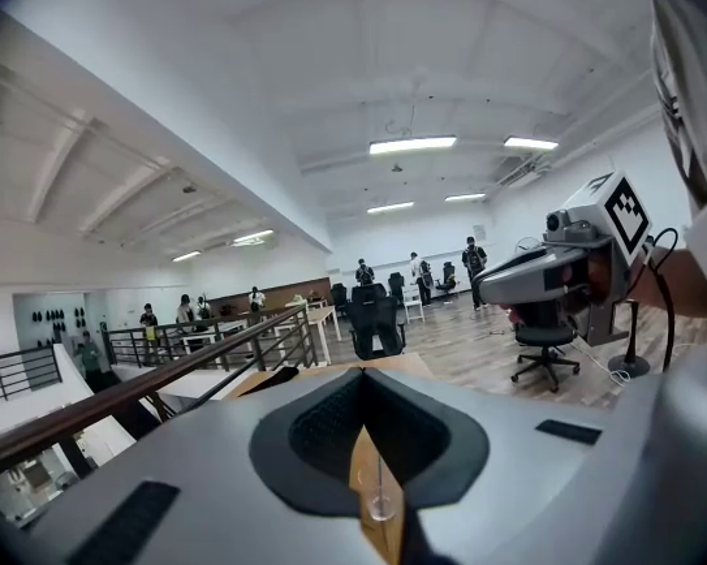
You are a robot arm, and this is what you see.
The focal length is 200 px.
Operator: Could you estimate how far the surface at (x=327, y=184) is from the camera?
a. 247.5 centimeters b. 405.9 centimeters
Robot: b
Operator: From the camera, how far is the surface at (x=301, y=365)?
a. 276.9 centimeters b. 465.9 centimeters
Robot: a
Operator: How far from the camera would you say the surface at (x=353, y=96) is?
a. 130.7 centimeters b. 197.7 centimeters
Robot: b
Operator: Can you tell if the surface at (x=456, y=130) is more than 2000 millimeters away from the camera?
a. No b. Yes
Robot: b
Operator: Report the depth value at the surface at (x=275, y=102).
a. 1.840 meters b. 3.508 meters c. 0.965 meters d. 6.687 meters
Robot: a
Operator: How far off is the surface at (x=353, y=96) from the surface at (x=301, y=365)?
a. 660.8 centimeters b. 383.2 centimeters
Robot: b
